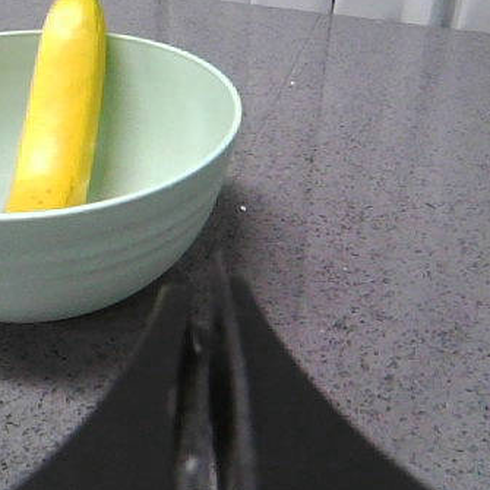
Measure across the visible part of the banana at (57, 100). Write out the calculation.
Physical span ≈ 3.8 cm
Endpoints: (30, 95), (100, 109)
Span in the image = √((100 - 30)² + (109 - 95)²) = 71 px
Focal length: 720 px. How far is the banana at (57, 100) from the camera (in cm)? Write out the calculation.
Depth = focal length · physical span / span in the image = 720 · 3.8 / 71 = 38.5 cm
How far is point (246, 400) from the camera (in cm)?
7.8
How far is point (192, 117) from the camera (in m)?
0.392
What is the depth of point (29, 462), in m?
0.282
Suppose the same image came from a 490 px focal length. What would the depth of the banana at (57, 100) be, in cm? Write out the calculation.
Depth = focal length · physical span / span in the image = 490 · 3.8 / 71 = 26.2 cm
